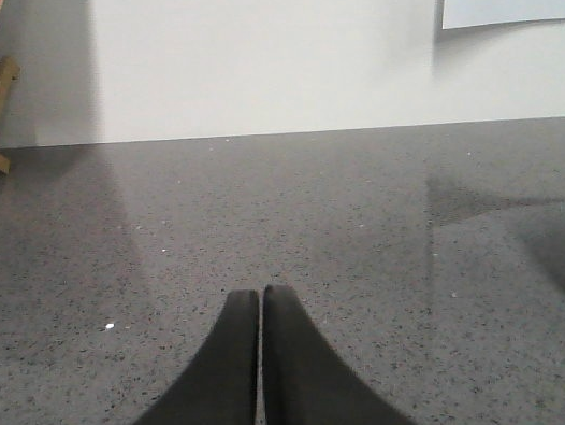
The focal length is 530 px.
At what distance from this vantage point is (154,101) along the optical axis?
0.661 meters

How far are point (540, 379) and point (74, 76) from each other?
1.973ft

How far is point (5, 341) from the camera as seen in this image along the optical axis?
0.296 metres

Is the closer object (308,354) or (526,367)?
(308,354)

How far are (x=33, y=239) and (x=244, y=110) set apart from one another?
32.5 cm

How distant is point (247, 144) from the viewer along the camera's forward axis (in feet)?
1.968

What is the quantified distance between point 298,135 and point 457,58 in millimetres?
207

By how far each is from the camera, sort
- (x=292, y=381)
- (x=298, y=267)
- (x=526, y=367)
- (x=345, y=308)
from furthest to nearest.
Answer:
(x=298, y=267)
(x=345, y=308)
(x=526, y=367)
(x=292, y=381)

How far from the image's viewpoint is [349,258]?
36.4 cm

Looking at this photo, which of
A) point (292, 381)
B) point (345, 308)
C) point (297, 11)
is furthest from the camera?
point (297, 11)

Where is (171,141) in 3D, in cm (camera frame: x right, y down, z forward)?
(-13.6, -8.7, 63.8)

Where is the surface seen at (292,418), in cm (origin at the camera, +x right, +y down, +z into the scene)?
(0.1, 2.7, 7.3)

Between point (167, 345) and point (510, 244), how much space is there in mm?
238

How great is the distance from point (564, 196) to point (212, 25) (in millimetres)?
415

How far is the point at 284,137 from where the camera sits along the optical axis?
0.615 m

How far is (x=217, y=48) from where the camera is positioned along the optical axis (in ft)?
2.070

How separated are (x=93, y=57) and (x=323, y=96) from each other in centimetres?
28.8

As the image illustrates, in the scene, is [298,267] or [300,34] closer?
[298,267]

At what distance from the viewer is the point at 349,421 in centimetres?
7.1

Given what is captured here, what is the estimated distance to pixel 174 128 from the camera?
0.673 metres

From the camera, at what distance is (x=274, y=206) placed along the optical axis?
1.473 ft

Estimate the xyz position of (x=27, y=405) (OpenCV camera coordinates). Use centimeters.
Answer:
(-12.0, 9.1, 25.1)
